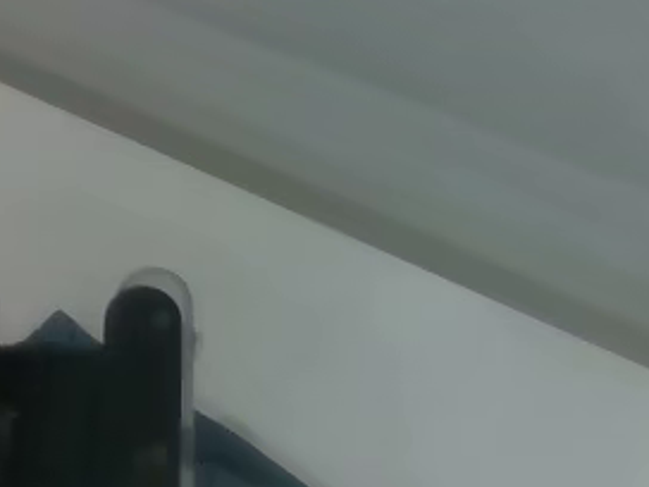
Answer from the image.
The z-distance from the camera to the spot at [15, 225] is 74.2 cm.
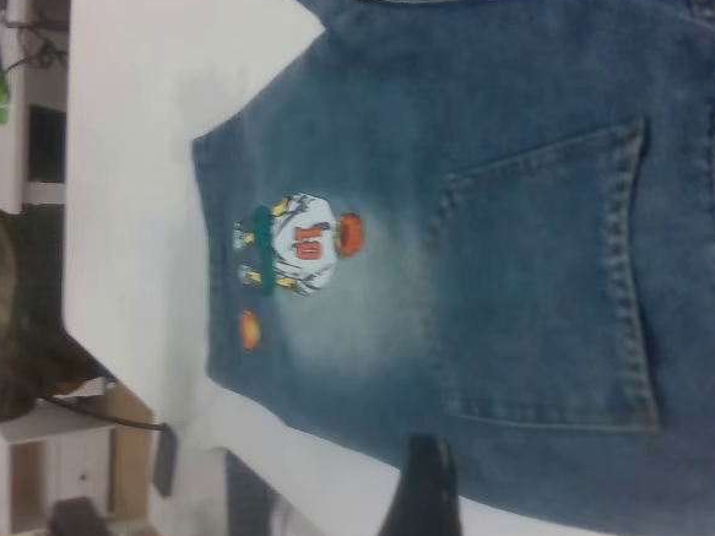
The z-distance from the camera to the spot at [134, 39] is 67.8 cm.
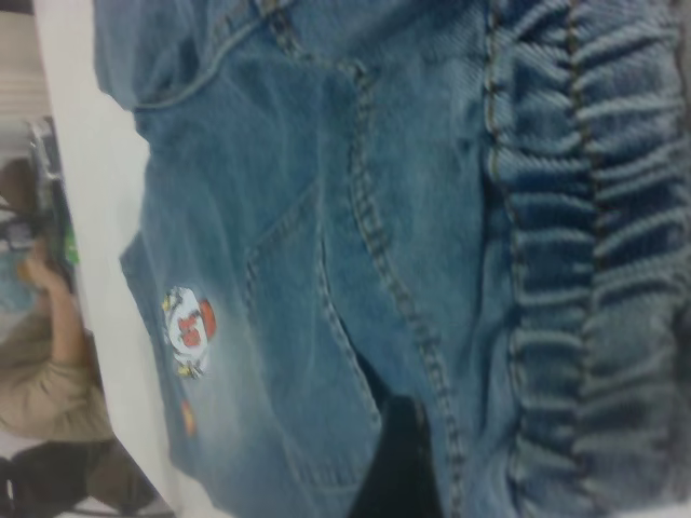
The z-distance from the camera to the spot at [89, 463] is 190.0 cm.
